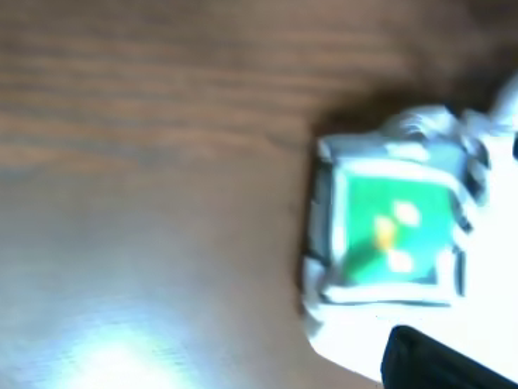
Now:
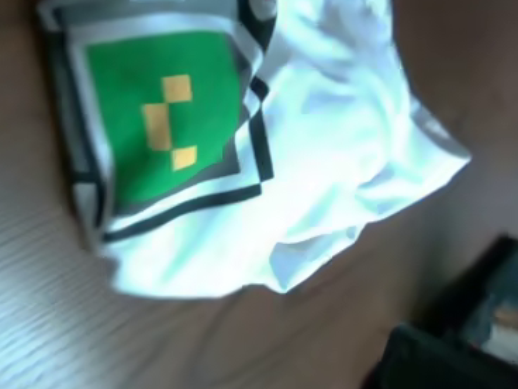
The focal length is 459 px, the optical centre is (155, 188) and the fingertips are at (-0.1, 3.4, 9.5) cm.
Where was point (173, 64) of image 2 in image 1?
[407, 198]
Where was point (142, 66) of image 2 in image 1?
[384, 196]
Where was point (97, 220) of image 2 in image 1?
[320, 285]
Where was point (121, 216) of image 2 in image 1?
[342, 286]
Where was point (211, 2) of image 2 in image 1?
[442, 164]
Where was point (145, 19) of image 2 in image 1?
[393, 166]
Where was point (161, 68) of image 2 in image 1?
[397, 199]
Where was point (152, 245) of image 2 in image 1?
[356, 319]
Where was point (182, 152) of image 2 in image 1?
[398, 257]
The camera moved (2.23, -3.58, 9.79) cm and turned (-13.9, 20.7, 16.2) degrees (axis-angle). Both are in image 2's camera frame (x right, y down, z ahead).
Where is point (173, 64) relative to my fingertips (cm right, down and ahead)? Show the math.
In image 1: (407, 198)
Lens distortion: small, but the parallax is too slight for a reliable depth
Depth by eye ≈ 15.3 cm
Right of the camera = (x − centre x) × depth / focal length = (173 − 155) × 15.3 / 459 = 0.6 cm
Down from the camera = (y − centre y) × depth / focal length = (64 − 188) × 15.3 / 459 = -4.1 cm
Offset = (right, down, depth) − fingertips = (0.6, -4.1, 15.3) − (-0.1, 3.4, 9.5) = (0.7, -7.5, 5.8) cm
Would the fingertips close on that exact spot? no
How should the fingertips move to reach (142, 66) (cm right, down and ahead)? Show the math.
In image 1: (384, 196)
Lens distortion: small
Corrected for the turn = (384, 196) rotated by (13.9, -20.7, -16.2) degrees = (186, 50)
Disparity in x = 186 − 142 = 44 px
Pixels from centre = 186 − 155 = 31 px
Depth = (focal length × move right − pixels from centre × move ahead) / disparity = (459 × 2.23 − 31 × 9.79) / 44 = (1023.57 − 303.49) / 44 = 720.08 / 44 = 16.4 cm
Right of the camera = (x − centre x) × depth / focal length = (142 − 155) × 16.4 / 459 = -0.5 cm
Down from the camera = (y − centre y) × depth / focal length = (66 − 188) × 16.4 / 459 = -4.4 cm
Offset = (right, down, depth) − fingertips = (-0.5, -4.4, 16.4) − (-0.1, 3.4, 9.5) = (-0.4, -7.8, 6.9) cm
Would the fingertips close on that exact spot? no
